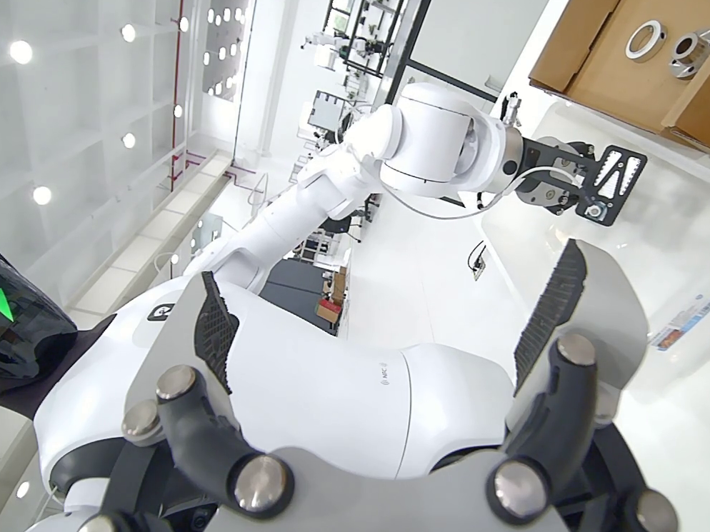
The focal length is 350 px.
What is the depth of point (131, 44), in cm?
505.1
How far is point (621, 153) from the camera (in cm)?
28.1
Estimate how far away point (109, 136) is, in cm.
515.8
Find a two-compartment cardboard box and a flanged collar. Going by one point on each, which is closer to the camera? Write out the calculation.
Two-compartment cardboard box: at (568, 53), depth ~ 52.6 cm
Flanged collar: at (691, 53), depth ~ 33.6 cm
Depths: 33.6 < 52.6
Answer: flanged collar
